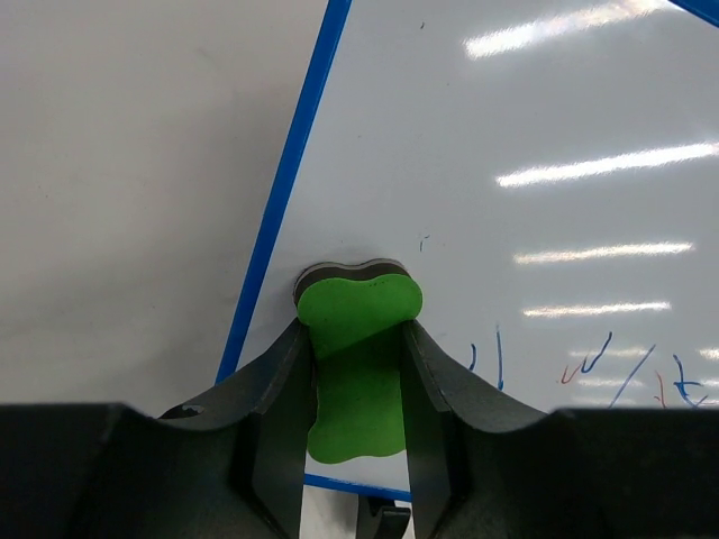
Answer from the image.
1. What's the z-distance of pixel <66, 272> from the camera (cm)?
It's about 19.0 cm away.
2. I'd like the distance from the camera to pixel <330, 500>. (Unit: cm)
It's about 20.5 cm away.
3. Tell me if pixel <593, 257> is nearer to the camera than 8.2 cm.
No.
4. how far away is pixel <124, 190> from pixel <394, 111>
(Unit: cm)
Approximately 14.3 cm.
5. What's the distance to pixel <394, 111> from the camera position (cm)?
Its depth is about 12.7 cm.
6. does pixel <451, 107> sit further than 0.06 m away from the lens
Yes.
